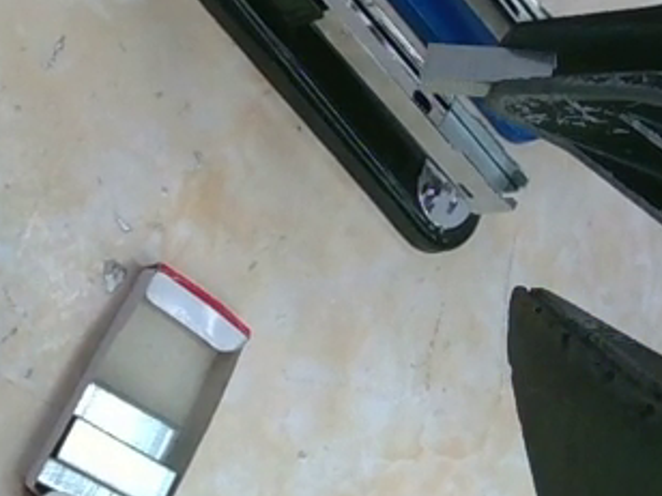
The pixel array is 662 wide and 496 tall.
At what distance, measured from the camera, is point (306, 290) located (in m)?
0.304

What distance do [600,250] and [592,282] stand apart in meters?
0.015

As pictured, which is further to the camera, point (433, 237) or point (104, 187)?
point (433, 237)

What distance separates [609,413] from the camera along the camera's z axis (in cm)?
11.4

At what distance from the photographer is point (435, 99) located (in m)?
0.302

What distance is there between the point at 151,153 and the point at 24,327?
0.203 feet

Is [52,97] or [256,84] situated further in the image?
[256,84]

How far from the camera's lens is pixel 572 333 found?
0.418 ft

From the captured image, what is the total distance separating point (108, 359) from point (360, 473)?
0.106 metres

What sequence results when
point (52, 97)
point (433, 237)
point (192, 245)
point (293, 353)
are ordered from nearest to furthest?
point (52, 97) → point (192, 245) → point (293, 353) → point (433, 237)

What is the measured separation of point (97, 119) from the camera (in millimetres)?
255

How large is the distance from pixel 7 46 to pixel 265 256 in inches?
4.04

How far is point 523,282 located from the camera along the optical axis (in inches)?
14.79

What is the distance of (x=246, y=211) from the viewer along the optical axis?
28.9cm

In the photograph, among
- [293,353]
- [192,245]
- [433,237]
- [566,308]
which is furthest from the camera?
[433,237]

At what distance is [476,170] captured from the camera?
0.309 m

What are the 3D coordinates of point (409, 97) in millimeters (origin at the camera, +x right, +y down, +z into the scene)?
(24, -47, 293)

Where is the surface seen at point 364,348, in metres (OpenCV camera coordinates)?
(0.010, 0.034, 0.321)

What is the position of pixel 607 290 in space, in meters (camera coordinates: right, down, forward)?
(0.117, 0.018, 0.412)

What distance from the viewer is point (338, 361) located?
0.313 metres

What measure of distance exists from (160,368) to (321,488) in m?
0.076

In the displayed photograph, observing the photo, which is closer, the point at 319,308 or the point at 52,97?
the point at 52,97

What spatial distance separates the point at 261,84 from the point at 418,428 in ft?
0.442
